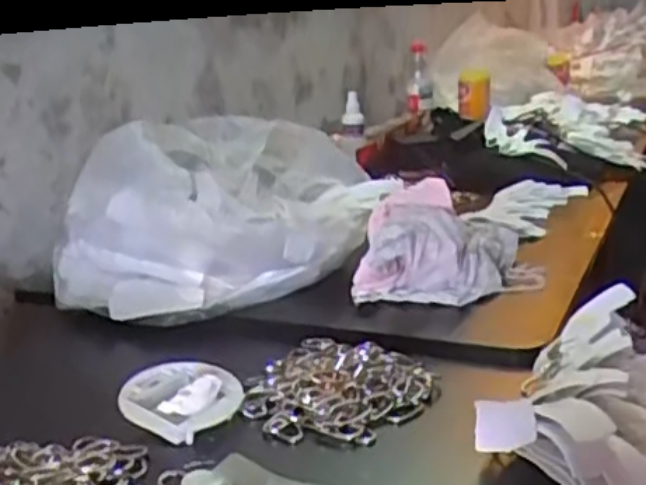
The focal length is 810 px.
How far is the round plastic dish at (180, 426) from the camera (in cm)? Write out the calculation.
Opposite edges: (117, 402), (242, 402)
True span ≈ 9.5 cm
Apparent span = 242 − 117 = 125 px
Depth = focal length × true span ÷ apparent span = 810 × 9.5 ÷ 125 = 61.6 cm
